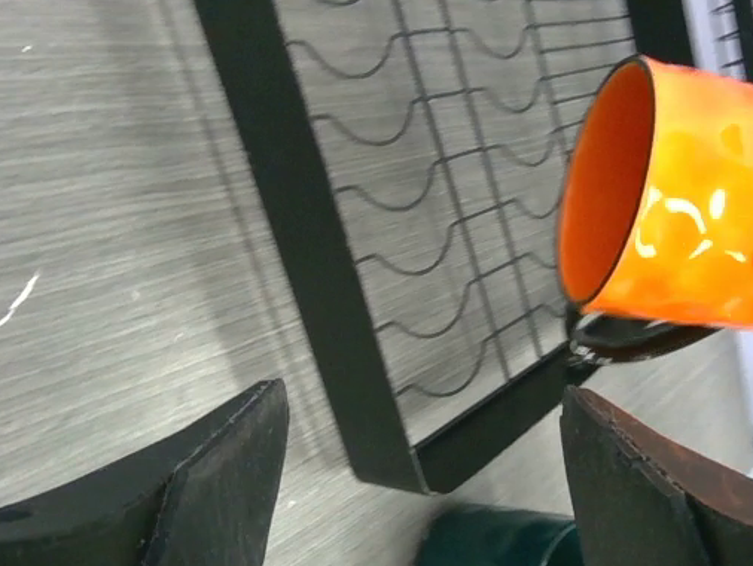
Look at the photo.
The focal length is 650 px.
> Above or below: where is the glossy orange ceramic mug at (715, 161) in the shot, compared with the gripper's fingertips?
above
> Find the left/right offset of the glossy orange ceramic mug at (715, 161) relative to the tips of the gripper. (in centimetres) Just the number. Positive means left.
-8.8
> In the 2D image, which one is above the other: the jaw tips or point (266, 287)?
point (266, 287)
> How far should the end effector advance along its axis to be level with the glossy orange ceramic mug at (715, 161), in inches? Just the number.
3.0
